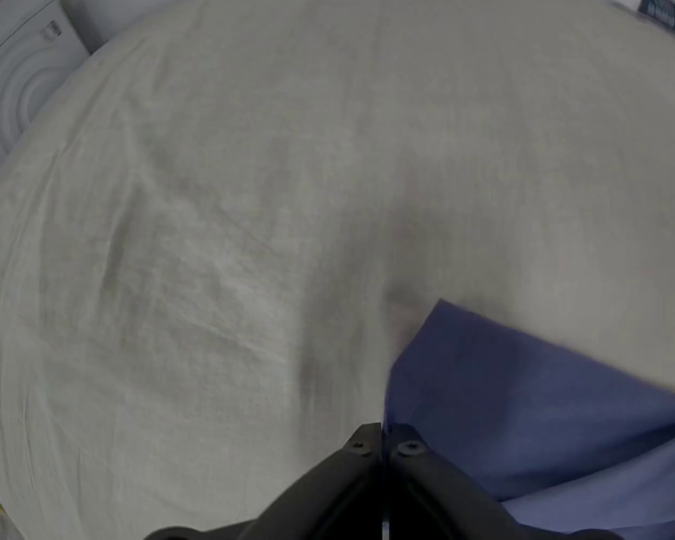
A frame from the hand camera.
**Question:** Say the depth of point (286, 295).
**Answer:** 14.1 cm

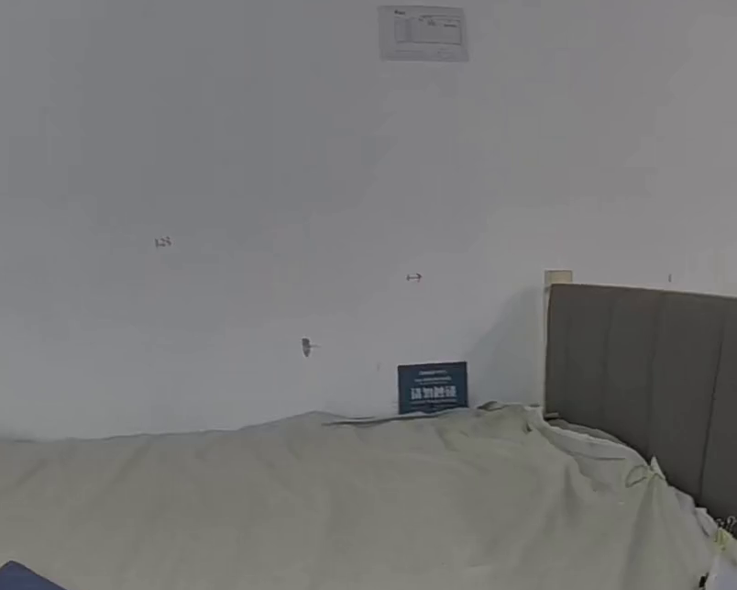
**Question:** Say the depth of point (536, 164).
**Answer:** 129.3 cm

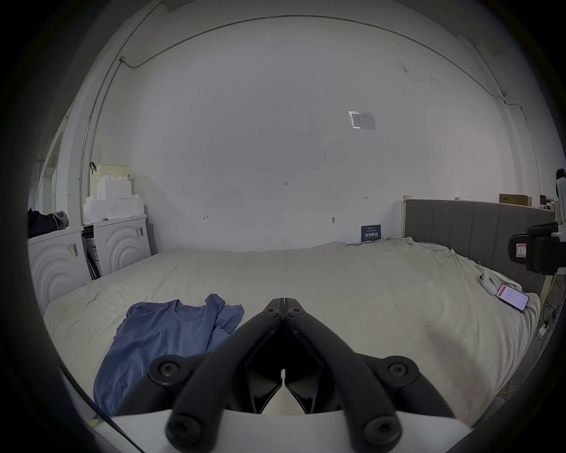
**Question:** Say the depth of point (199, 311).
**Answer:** 43.4 cm

